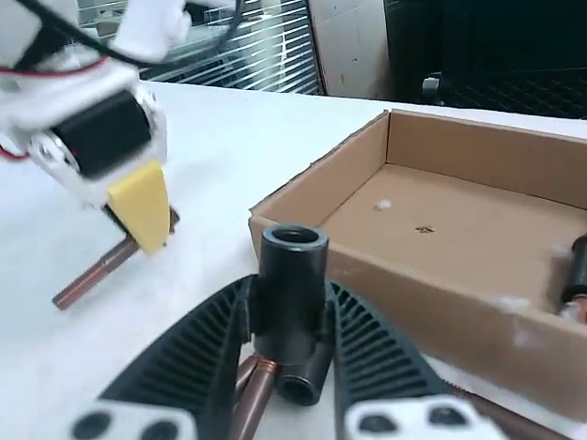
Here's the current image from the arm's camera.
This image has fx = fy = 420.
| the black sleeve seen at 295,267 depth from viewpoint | 113 millimetres |
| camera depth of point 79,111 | 175 millimetres |
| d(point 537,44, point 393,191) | 472 millimetres |
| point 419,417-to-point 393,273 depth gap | 101 millimetres |
